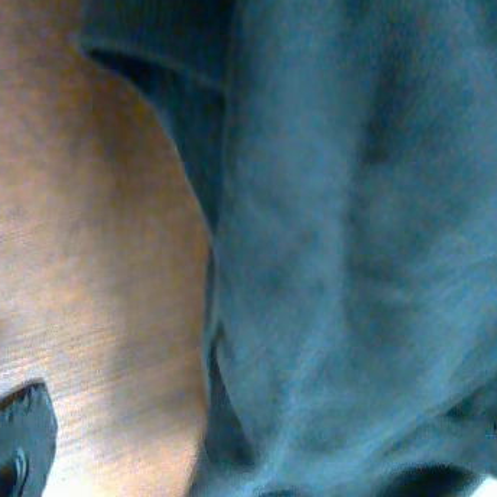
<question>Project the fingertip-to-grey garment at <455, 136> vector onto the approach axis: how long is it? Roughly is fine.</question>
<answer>approximately 1 inch</answer>
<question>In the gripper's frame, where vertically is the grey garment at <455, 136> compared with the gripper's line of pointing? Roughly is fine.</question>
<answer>up: 2 inches</answer>
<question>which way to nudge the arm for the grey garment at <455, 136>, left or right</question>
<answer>right</answer>
